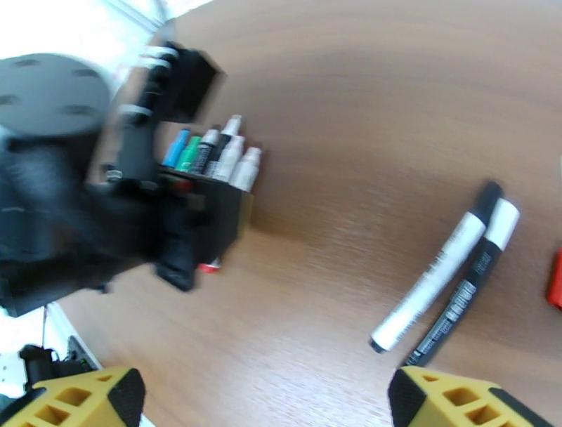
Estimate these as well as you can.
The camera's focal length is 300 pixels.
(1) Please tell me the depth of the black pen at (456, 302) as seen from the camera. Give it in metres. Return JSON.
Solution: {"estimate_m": 0.157}
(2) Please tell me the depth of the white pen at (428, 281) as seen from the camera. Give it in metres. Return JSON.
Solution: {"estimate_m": 0.170}
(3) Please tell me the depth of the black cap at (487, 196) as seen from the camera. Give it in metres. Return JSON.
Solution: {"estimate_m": 0.158}
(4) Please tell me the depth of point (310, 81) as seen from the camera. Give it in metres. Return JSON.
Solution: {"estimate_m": 0.268}
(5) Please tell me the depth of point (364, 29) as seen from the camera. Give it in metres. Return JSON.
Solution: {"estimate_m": 0.246}
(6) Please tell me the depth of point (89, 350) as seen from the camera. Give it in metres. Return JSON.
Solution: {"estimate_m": 0.387}
